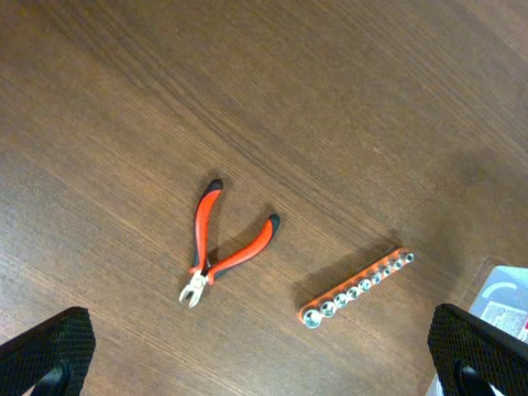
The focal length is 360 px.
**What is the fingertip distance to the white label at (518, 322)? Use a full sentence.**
Distance from the claw tips to the white label at (518, 322) is estimated at 30.4 centimeters.

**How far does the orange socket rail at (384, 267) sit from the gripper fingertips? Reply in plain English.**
Straight-line range from the fingertips to the orange socket rail at (384, 267): 26.5 centimeters.

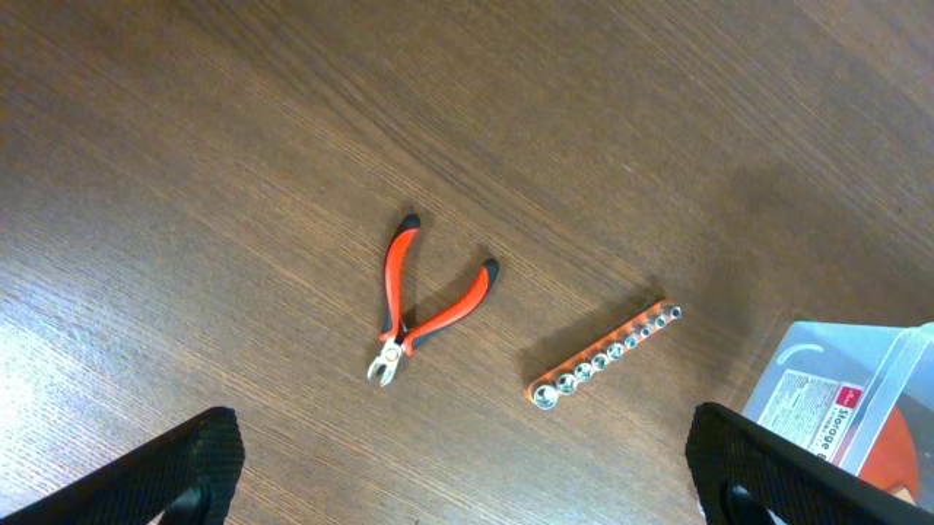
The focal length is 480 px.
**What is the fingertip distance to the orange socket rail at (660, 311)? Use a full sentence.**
Distance from the claw tips to the orange socket rail at (660, 311) is estimated at 27.4 centimeters.

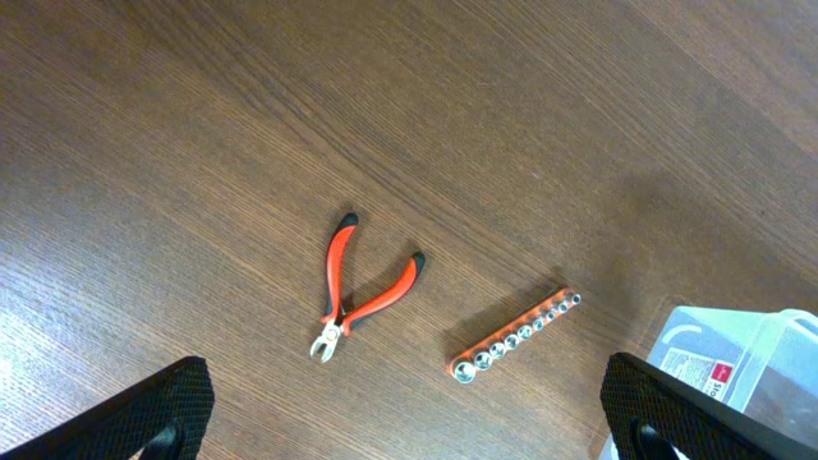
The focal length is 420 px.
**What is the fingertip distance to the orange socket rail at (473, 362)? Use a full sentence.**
Distance from the claw tips to the orange socket rail at (473, 362) is estimated at 24.4 centimeters.

